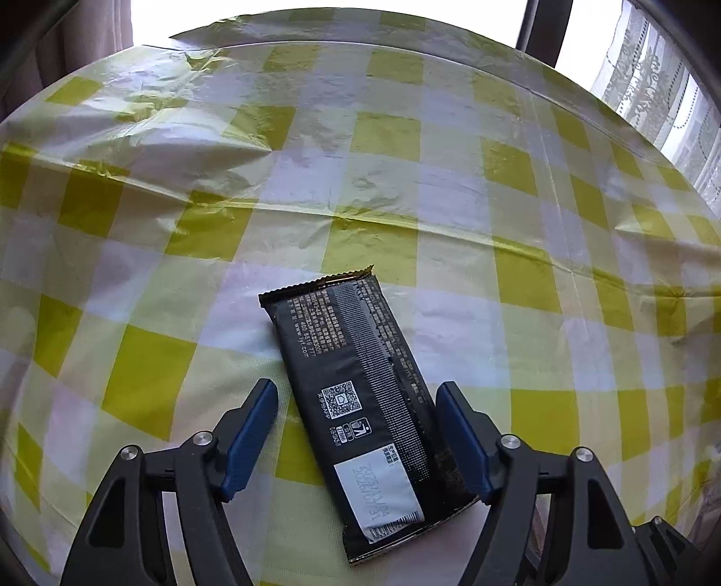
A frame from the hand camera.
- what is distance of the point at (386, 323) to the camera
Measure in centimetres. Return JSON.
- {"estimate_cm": 12.5}
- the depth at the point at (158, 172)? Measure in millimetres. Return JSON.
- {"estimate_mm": 150}
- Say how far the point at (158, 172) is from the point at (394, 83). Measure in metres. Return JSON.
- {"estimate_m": 0.227}
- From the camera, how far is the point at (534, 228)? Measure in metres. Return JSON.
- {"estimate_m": 0.182}
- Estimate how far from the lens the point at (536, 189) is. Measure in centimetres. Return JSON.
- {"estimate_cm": 19.2}
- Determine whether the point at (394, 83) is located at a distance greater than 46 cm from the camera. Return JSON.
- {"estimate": false}
